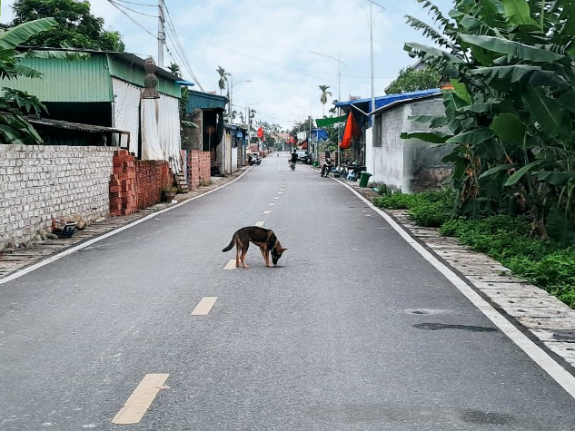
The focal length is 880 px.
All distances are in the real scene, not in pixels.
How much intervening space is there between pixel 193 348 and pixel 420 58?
11.2 m

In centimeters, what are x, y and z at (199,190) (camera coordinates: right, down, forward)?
(-429, -124, 4258)

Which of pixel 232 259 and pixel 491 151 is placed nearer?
pixel 232 259

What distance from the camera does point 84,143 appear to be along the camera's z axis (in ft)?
100

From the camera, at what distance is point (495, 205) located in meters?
21.4

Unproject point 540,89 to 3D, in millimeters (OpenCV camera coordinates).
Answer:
(3994, -1994, 13944)

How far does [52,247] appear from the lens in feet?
55.1

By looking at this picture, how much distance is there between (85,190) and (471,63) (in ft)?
32.7

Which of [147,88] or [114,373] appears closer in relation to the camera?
[114,373]

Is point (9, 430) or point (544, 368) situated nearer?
point (9, 430)

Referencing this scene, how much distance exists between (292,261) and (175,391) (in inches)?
309

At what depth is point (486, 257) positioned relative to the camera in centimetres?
1547

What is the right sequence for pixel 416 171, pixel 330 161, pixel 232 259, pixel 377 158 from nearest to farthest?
pixel 232 259, pixel 416 171, pixel 377 158, pixel 330 161

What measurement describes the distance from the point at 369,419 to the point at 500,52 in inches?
338

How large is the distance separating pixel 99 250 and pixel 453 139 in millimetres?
7476

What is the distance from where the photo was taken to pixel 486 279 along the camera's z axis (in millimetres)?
12672

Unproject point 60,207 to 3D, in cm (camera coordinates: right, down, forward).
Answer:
(-513, -19, 1972)

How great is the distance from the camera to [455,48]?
18986 mm

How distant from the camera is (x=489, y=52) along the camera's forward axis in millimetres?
16214

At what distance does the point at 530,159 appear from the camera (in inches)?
707

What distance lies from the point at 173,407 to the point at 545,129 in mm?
9457

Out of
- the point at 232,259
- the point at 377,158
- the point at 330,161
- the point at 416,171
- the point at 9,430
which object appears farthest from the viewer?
the point at 330,161

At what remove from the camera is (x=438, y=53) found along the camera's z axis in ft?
56.5
